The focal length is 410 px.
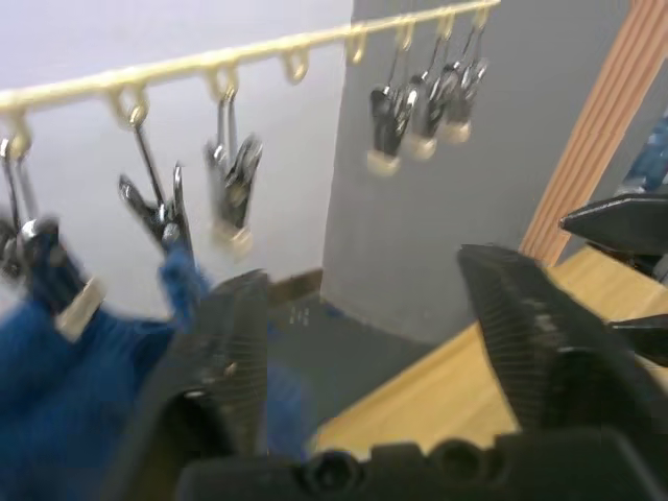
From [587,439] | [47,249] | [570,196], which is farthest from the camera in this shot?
[570,196]

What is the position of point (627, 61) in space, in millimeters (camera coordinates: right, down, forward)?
(261, -169, 367)

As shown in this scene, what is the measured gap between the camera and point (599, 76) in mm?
385

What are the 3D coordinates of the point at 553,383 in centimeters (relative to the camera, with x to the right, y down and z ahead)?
(3.5, 2.2, 6.7)

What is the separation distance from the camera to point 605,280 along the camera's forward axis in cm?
50.3

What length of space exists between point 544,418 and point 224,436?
0.174 ft

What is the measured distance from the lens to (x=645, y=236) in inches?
7.09

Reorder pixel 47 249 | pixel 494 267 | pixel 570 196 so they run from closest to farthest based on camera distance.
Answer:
1. pixel 494 267
2. pixel 47 249
3. pixel 570 196

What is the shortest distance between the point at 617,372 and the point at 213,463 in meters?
0.06

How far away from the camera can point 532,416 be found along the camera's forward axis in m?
0.07

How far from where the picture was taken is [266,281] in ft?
0.34

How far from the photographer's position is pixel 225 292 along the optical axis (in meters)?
0.09

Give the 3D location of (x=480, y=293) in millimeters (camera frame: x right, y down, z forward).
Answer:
(31, 9, 89)

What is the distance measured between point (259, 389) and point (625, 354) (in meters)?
0.06

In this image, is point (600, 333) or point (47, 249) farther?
point (47, 249)

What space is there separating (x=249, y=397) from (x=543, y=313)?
5.3 cm

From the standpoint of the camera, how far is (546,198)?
46.0cm

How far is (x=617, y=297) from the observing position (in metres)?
0.49

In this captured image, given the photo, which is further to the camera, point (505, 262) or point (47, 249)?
point (47, 249)

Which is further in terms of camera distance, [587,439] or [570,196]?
[570,196]

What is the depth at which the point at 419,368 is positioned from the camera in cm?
37.3

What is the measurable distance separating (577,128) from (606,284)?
204 millimetres
